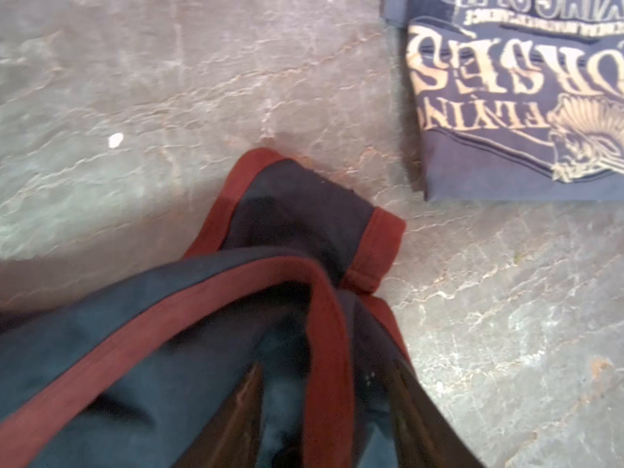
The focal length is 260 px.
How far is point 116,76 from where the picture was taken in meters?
0.146

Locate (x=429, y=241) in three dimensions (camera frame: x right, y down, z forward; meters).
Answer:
(0.077, 0.005, 0.170)

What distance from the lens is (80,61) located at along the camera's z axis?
0.472 feet

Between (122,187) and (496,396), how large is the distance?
25.9cm

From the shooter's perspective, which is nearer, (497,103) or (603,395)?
(497,103)

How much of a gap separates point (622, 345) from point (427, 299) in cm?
16.5

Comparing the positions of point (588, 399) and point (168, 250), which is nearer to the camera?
point (168, 250)

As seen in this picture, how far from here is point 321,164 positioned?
16.1 cm

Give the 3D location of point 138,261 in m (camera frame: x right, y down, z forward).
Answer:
(-0.092, 0.013, 0.144)

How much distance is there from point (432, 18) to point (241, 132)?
0.439ft

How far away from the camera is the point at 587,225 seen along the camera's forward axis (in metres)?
0.189

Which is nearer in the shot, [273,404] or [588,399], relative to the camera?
[273,404]

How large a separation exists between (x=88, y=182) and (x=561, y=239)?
304 millimetres

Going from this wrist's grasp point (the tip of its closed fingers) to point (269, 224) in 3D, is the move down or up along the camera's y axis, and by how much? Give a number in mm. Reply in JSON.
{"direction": "up", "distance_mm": 53}

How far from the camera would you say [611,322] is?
189mm

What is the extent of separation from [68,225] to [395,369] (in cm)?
16.8

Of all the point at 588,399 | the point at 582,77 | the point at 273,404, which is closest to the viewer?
the point at 273,404

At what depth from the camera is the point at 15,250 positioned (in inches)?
5.39

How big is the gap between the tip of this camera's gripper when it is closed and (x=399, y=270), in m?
0.092

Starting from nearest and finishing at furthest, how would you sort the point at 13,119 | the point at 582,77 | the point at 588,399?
the point at 13,119
the point at 582,77
the point at 588,399

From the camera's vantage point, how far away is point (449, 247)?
0.562 feet

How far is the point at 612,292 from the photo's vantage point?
19.0 centimetres

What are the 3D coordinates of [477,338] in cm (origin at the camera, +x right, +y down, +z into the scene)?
(11.1, 6.5, 17.2)

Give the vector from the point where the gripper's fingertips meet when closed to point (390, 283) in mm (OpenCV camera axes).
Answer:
(47, -19, 69)

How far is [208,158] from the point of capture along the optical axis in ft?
0.497

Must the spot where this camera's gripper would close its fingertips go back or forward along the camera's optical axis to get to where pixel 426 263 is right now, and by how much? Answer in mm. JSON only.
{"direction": "forward", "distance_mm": 73}

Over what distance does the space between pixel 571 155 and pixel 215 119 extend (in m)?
0.212
